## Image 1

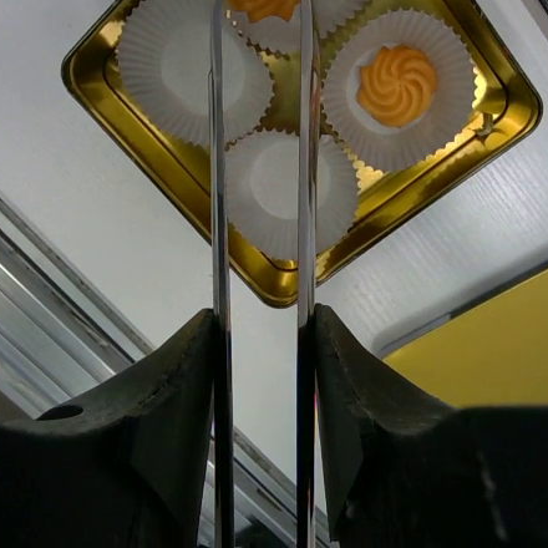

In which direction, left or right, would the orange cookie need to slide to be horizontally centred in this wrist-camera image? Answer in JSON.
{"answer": "left"}
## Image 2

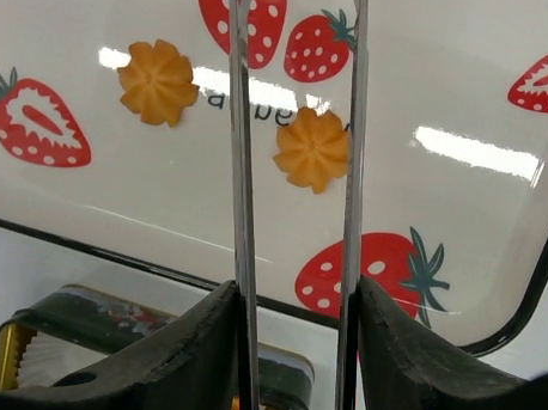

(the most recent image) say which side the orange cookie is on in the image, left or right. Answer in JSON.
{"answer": "left"}
